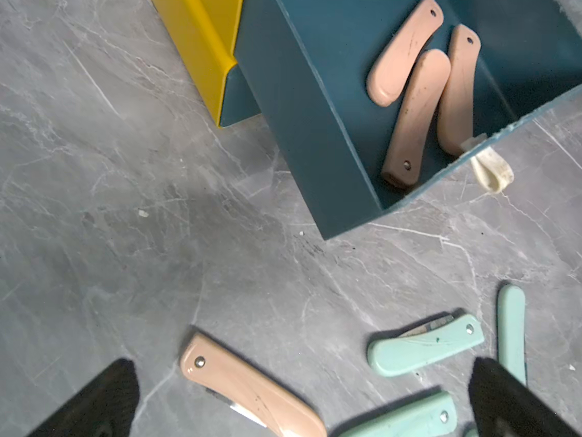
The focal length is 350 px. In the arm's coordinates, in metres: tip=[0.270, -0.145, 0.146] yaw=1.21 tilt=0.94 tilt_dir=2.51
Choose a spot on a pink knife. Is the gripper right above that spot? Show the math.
Pink knife: at (256, 395)
Spot straight below the gripper: (237, 361)
Gap right in the image ≈ 0.012 m
Gap up in the image ≈ -0.017 m
Image right, in the arm's axes = (cos(yaw), sin(yaw)) = (cos(1.21), sin(1.21)) = (0.353, 0.936)
Image up, in the arm's axes = (-sin(yaw), cos(yaw)) = (-0.936, 0.353)
Move = gap right × image right + gap up × image up = 0.012 × (0.353, 0.936) + (-0.017) × (-0.936, 0.353) = (0.020, 0.005) m
Target = tip + move = (0.270, -0.145) + (0.020, 0.005) = (0.290, -0.140) m
Distance to move = √(0.020² + 0.005²) = 0.021 m
Lined up (within 0.02 m)? 0.021 ≥ 0.02, so no
